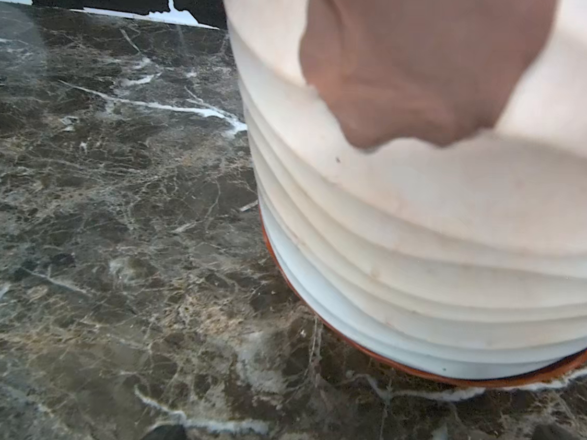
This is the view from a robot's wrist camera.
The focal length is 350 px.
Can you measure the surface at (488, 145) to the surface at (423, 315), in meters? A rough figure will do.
around 0.06 m
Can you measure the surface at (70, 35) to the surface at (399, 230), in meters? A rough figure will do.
around 0.39 m
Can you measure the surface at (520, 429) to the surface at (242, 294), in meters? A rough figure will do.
around 0.15 m
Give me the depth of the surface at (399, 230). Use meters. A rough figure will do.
around 0.08 m
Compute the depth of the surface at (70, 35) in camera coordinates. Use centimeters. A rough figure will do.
around 36 cm
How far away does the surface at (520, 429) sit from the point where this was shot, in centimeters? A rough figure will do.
around 14 cm
